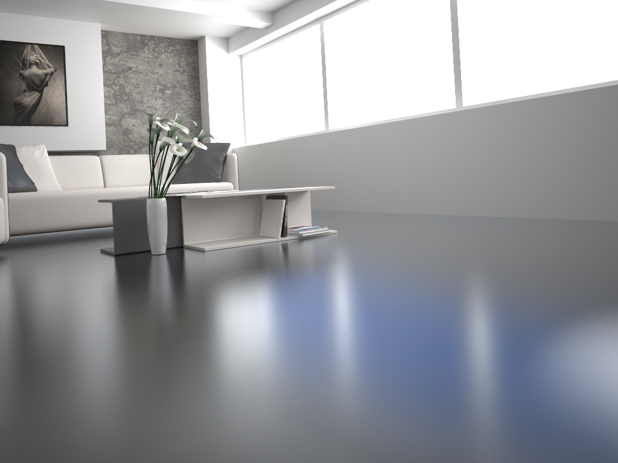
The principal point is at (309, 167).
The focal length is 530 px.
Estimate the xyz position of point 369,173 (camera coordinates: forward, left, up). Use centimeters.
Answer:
(536, -61, -6)

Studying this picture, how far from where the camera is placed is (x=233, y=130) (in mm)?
7847

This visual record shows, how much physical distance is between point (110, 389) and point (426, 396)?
591 mm

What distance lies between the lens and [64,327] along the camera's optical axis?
4.91 feet

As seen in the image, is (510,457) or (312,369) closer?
(510,457)

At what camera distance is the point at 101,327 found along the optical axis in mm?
1471

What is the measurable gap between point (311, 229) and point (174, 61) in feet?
16.6

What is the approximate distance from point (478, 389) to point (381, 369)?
193 millimetres

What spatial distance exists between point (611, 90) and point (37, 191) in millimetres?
4416

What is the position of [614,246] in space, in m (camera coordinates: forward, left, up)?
(2.39, -1.37, -0.36)

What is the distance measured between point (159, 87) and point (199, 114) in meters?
0.70

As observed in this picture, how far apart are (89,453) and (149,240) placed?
7.36 feet

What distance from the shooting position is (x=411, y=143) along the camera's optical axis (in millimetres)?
4858

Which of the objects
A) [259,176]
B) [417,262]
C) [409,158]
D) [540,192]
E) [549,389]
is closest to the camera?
[549,389]

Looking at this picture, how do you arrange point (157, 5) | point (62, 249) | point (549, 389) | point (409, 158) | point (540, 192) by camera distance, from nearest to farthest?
point (549, 389) < point (62, 249) < point (540, 192) < point (409, 158) < point (157, 5)

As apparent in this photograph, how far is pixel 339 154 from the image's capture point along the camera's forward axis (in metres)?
5.75

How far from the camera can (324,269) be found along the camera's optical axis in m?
2.19

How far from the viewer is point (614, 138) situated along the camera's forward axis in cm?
340

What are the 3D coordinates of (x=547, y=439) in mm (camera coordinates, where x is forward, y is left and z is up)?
(748, -335, -382)

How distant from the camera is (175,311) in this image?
1614mm

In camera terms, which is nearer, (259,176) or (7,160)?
(7,160)

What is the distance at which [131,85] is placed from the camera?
24.0 ft

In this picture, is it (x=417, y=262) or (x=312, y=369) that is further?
(x=417, y=262)
